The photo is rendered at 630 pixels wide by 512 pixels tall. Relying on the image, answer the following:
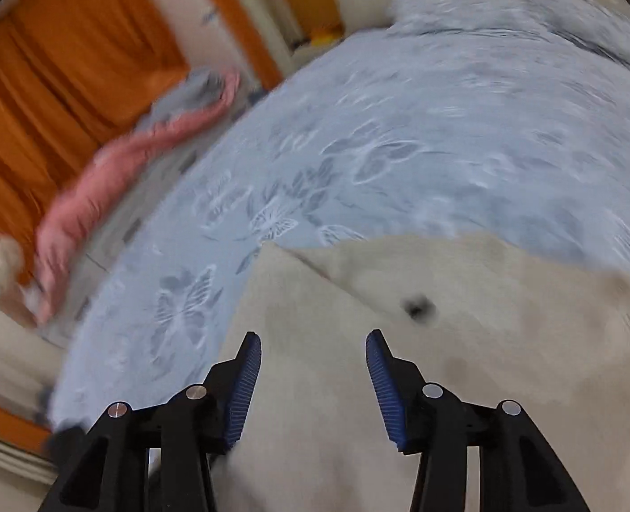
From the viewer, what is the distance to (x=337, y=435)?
6.50 inches

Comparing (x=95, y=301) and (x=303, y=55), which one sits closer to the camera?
(x=95, y=301)

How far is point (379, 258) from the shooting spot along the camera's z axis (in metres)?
0.24

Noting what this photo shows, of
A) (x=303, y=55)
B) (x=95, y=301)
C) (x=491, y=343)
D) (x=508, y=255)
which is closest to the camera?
(x=491, y=343)

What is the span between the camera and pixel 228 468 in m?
0.17

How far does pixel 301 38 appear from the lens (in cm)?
155.9

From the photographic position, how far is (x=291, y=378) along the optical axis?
20.6 cm

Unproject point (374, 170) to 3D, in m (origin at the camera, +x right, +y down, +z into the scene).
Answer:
(0.072, -0.104, 0.321)

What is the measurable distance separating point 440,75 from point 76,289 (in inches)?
63.01

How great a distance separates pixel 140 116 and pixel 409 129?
5.757 ft

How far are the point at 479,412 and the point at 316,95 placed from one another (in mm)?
664

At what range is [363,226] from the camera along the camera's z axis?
0.27m

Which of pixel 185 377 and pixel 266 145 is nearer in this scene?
pixel 185 377

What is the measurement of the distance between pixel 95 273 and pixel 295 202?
4.128ft

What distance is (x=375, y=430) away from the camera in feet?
0.52

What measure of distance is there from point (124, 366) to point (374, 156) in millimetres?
444

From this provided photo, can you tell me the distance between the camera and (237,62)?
137.4 centimetres

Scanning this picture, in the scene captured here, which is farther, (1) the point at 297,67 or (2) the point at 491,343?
(1) the point at 297,67

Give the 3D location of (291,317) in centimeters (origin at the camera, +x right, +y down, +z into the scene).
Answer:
(-2.1, 5.5, 24.1)

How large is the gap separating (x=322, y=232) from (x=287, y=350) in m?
0.13

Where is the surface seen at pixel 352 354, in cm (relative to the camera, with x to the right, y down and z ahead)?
(2.9, 7.5, 20.0)

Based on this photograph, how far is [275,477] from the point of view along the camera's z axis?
6.19 inches

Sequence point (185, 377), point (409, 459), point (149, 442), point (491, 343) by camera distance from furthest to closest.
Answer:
point (185, 377) → point (491, 343) → point (409, 459) → point (149, 442)
